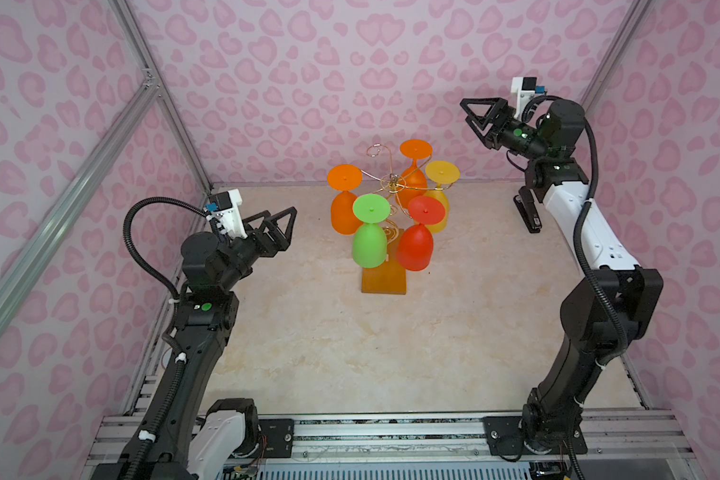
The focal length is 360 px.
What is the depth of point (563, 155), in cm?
63.9
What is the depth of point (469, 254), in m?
1.047
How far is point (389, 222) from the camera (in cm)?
88.3
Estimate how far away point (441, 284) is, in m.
0.980
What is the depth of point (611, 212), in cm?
97.1
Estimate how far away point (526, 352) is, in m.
0.868
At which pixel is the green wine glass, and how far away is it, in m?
(370, 237), 0.761 m
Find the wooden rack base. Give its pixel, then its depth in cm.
(388, 277), 98.6 cm
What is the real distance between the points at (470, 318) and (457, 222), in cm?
31.7
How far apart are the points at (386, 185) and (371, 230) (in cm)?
10.9
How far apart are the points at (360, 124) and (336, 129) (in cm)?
7.9
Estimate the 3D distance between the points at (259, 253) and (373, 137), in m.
0.610
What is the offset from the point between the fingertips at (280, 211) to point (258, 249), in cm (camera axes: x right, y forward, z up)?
-2.7, -7.0, -7.2
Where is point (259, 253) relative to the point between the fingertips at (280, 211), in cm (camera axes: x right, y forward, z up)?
-2.6, -6.4, -7.9
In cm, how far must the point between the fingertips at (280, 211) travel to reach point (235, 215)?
11.0
